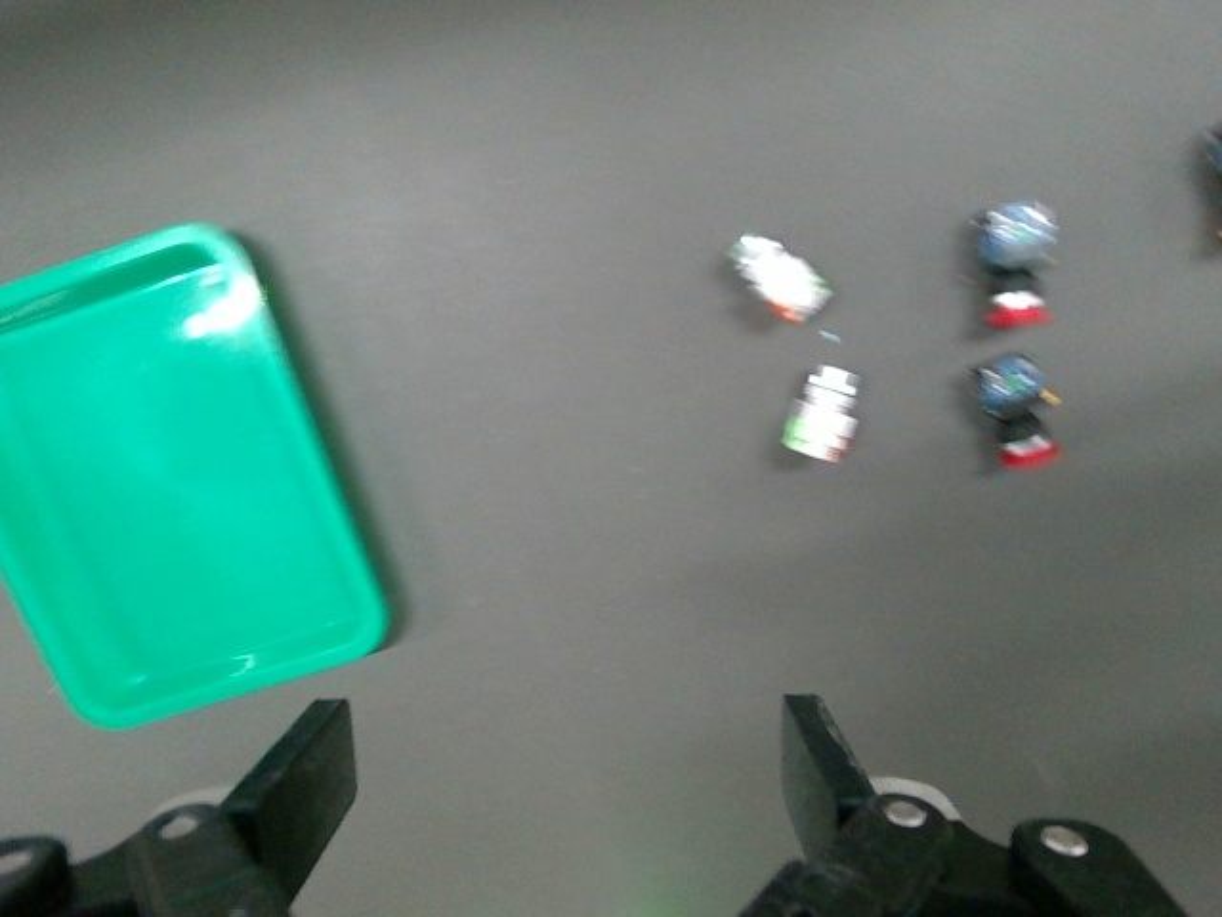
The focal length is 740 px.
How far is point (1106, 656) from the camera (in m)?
0.58
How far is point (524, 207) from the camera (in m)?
0.52
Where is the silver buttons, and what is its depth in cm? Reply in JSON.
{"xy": [905, 814], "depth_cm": 10.4}
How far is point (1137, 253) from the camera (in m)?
0.52
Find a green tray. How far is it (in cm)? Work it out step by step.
Position in the image: (172, 480)
Edges: (71, 262), (234, 695)
Size in the image = sqrt((234 - 71)**2 + (695 - 262)**2) = 463 px
True size ~ 33.3 cm
Distance = focal length * true size / size in the image = 740 * 33.3 / 463 = 53.2 cm
